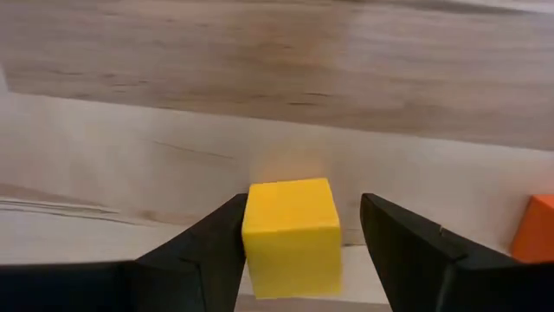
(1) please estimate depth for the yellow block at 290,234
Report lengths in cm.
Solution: 8.3 centimeters
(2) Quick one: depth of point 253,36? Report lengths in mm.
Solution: 89 millimeters
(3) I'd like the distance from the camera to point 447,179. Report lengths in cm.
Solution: 11.2 centimeters
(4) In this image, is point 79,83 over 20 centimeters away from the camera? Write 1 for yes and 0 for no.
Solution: 0
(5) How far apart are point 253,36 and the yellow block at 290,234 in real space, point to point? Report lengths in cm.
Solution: 6.2 centimeters
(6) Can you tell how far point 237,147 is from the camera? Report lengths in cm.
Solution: 10.5 centimeters
